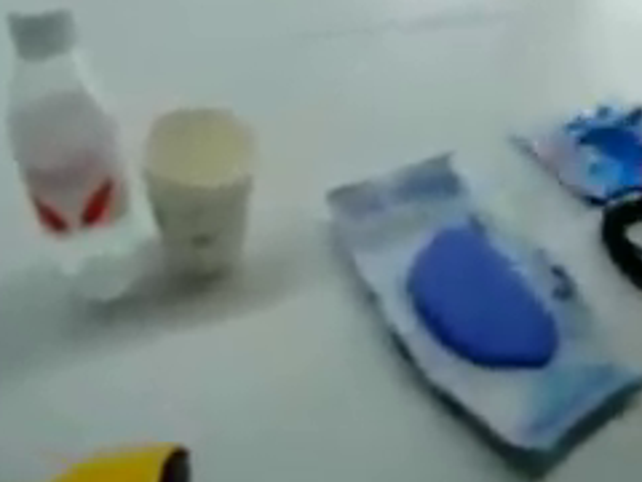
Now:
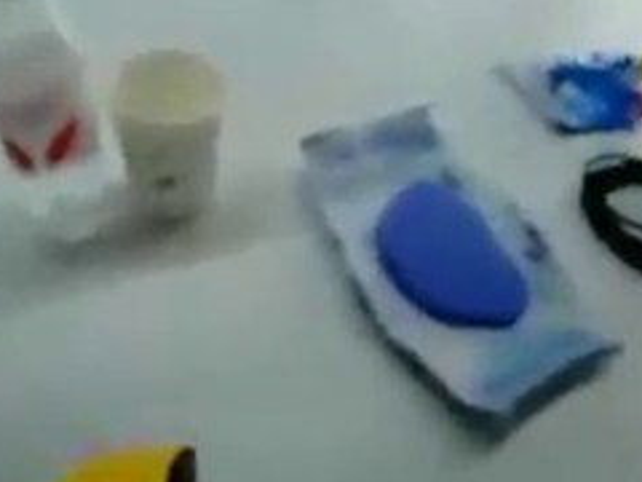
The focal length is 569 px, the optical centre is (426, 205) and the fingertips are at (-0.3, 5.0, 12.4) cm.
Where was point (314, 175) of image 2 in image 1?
[344, 227]
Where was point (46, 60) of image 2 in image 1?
[78, 121]
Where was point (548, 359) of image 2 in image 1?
[583, 396]
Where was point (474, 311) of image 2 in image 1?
[509, 353]
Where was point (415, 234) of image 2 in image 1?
[448, 281]
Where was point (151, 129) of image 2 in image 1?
[186, 190]
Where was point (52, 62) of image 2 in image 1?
[83, 124]
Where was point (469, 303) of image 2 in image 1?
[504, 345]
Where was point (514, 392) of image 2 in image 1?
[555, 430]
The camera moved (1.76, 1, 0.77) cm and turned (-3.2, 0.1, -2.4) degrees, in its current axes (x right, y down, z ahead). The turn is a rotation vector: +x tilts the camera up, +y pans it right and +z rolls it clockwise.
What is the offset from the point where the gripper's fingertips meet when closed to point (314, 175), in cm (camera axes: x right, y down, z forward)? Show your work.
Match in image 1: (344, 227)
Lens distortion: small
With the camera's turn undone = (344, 227) rotated by (3.2, -0.1, 2.4) degrees = (343, 192)
Parallax in x = 343 − 314 = 29 px
Pixels from centre = 343 − 426 = -83 px
Depth = (focal length × move right − pixels from centre × move ahead) ÷ parallax = (569 × 1.76 − (-83) × 0.77) ÷ 29 = (1001.44 − (-63.91)) ÷ 29 = 1065.35 ÷ 29 = 36.7 cm
Right of the camera = (x − centre x) × depth ÷ focal length = (314 − 426) × 36.7 ÷ 569 = -7.2 cm
Down from the camera = (y − centre y) × depth ÷ focal length = (175 − 205) × 36.7 ÷ 569 = -1.9 cm
From the fingertips = (right, down, depth) − fingertips = (-7.2, -1.9, 36.7) − (-0.3, 5.0, 12.4) = (-6.9, -6.9, 24.3) cm
Between the fingers? no
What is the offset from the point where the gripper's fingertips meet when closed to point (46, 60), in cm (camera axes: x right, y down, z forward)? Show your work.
Match in image 1: (78, 121)
Lens distortion: too large to triangulate
Depth ≈ 21.3 cm
Right of the camera ≈ -17.5 cm
Down from the camera ≈ -6.7 cm
From the fingertips = (right, down, depth) − fingertips = (-17.5, -6.7, 21.3) − (-0.3, 5.0, 12.4) = (-17.2, -11.7, 8.9) cm
Between the fingers? no
